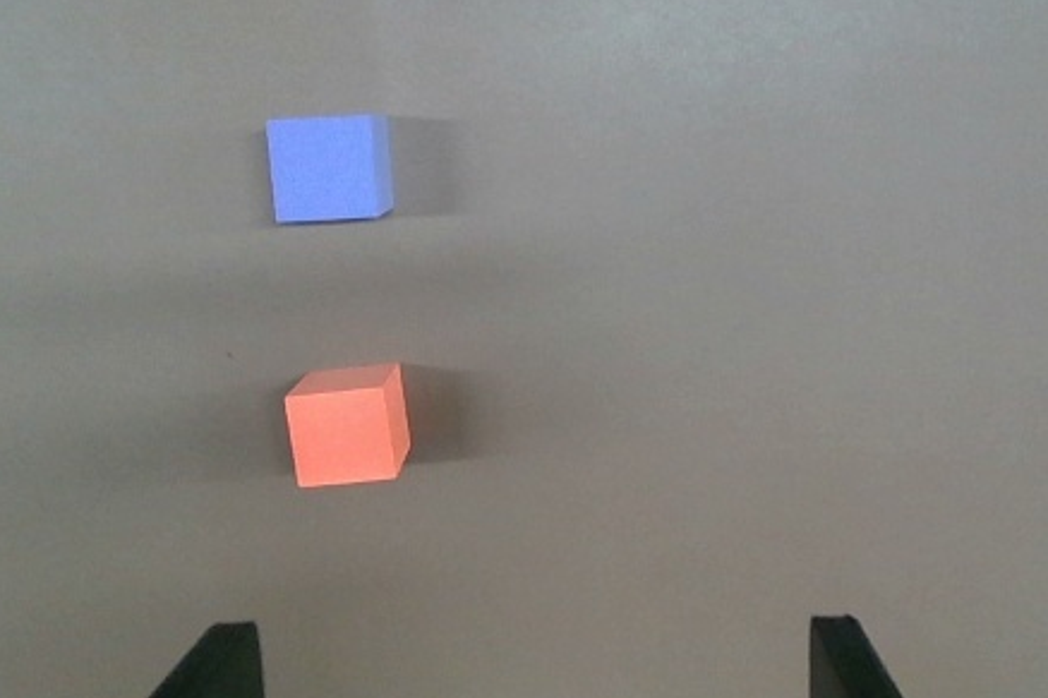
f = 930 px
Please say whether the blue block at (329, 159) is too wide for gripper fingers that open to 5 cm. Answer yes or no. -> yes
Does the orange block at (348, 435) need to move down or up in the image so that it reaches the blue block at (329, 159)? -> up
